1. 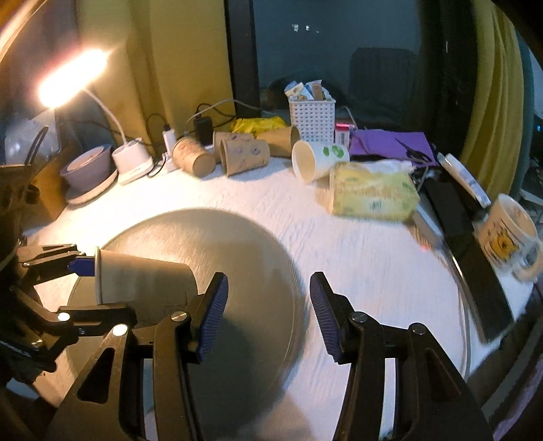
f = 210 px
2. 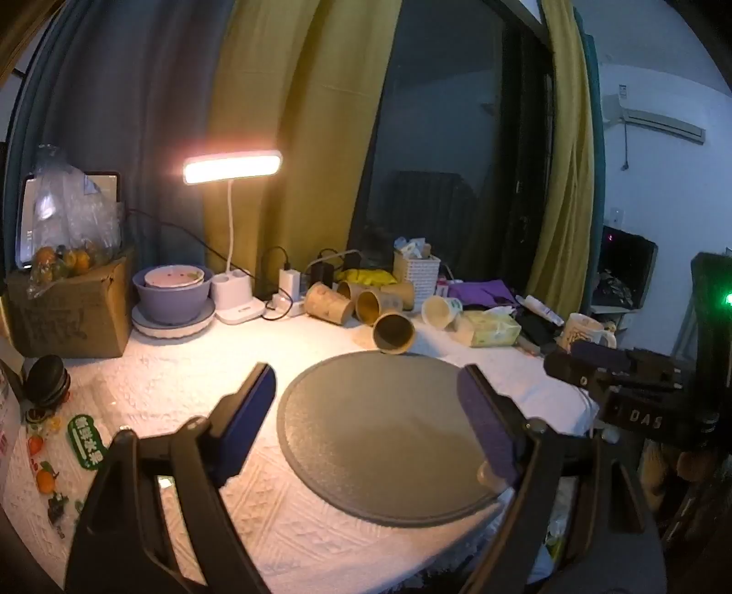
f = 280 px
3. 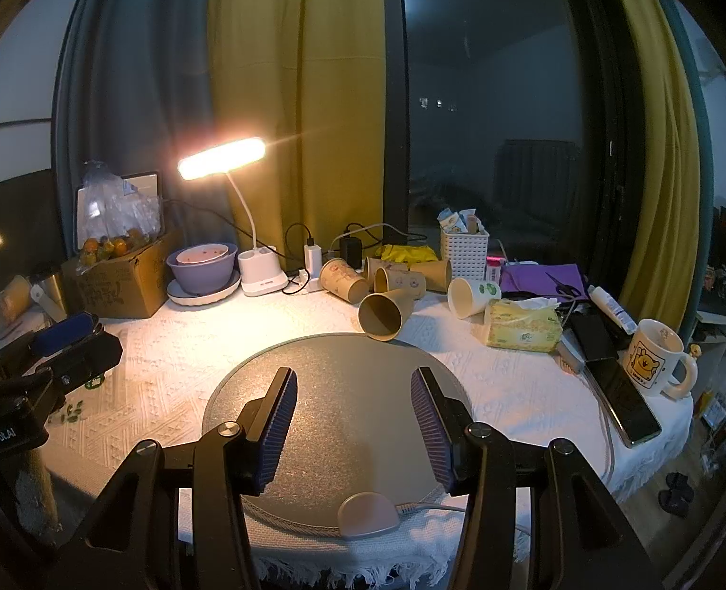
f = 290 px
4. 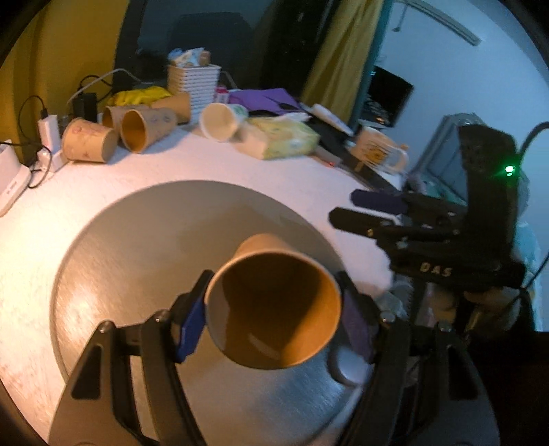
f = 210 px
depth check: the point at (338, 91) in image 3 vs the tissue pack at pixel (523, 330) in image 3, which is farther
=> the point at (338, 91) in image 3
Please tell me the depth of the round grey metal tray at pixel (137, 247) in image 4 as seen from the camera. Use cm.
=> 17.3 centimetres
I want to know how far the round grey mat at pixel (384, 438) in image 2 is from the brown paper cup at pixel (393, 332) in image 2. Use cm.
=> 21.9 centimetres
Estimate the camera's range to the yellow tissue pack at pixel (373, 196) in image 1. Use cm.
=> 23.8 centimetres
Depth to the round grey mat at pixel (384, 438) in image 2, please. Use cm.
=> 29.0 centimetres
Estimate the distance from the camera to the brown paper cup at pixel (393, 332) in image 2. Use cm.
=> 48.2 centimetres
